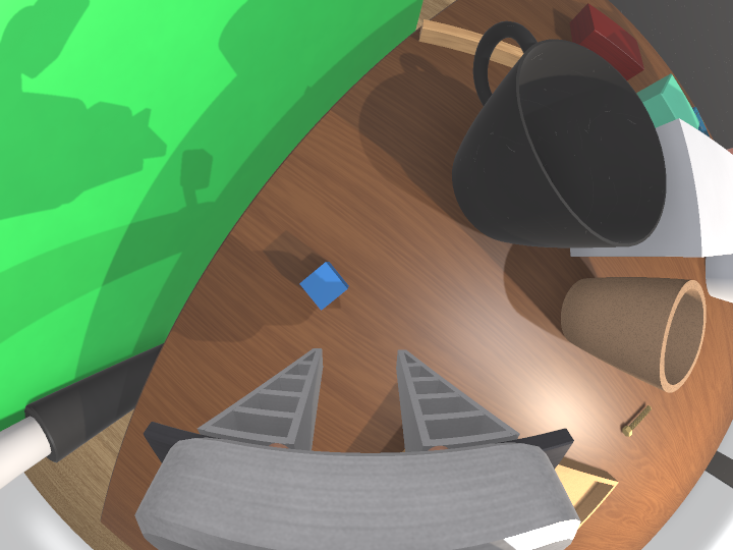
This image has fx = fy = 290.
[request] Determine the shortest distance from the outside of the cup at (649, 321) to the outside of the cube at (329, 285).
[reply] About 16 centimetres.
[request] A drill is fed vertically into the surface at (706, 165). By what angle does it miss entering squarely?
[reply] About 0°.
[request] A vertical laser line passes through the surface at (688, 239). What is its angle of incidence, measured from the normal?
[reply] About 90°.
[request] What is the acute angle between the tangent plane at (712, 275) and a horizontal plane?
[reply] About 82°.
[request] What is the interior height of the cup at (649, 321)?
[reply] About 9 centimetres.
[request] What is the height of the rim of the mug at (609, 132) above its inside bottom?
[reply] About 10 centimetres.
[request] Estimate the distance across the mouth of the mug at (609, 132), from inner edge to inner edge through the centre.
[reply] About 10 centimetres.
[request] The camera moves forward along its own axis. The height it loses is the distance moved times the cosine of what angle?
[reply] About 3°.
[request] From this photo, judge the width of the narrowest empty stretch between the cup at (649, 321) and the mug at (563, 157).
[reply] About 4 centimetres.
